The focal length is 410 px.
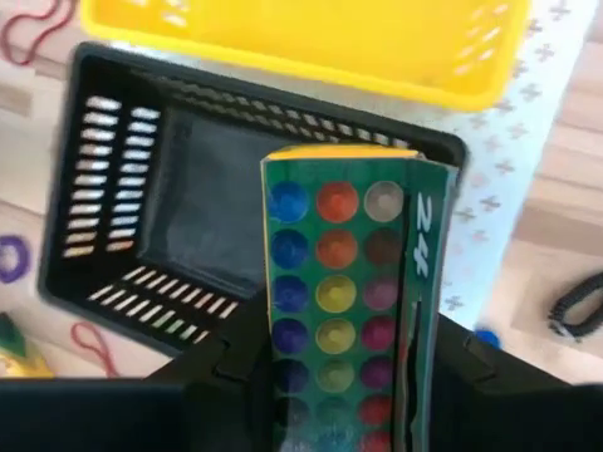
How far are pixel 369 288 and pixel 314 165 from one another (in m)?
0.026

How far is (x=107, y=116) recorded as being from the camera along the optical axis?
180 mm

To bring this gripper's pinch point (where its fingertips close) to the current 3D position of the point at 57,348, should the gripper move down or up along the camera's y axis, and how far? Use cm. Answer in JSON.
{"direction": "down", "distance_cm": 11.2}

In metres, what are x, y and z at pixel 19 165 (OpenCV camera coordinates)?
(-0.287, -0.062, 0.408)

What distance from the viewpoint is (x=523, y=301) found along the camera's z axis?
31.0 centimetres

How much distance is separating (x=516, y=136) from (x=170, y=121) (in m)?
0.166

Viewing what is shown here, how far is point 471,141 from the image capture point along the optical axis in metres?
0.179

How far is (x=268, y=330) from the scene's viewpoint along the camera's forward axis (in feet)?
0.256

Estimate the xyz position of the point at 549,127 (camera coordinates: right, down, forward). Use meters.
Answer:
(0.104, -0.041, 0.171)

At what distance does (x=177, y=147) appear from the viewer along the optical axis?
8.45 inches

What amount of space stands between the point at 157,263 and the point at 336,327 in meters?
0.163

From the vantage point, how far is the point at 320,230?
0.078 meters

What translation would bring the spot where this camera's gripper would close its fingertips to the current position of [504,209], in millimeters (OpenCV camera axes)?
(80, -27, 70)

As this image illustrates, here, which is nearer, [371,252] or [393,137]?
[371,252]

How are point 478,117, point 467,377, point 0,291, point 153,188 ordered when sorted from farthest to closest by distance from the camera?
1. point 0,291
2. point 153,188
3. point 478,117
4. point 467,377

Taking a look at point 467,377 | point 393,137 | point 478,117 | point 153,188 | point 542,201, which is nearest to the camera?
point 467,377

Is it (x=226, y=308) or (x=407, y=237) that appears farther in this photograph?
(x=226, y=308)

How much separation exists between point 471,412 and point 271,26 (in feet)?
0.616

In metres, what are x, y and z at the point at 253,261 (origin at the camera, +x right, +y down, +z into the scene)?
(-0.026, 0.019, 0.217)

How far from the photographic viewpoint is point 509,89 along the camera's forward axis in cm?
17.2

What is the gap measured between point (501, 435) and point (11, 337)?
0.516m

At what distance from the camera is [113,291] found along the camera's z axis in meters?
0.187

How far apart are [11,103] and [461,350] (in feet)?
1.572

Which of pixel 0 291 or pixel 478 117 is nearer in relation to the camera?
pixel 478 117

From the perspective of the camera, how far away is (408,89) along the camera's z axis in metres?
0.126

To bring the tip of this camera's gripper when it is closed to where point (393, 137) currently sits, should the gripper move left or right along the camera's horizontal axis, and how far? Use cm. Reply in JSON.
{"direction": "right", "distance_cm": 2.6}

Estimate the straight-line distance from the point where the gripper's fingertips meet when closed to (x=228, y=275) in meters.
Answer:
0.122
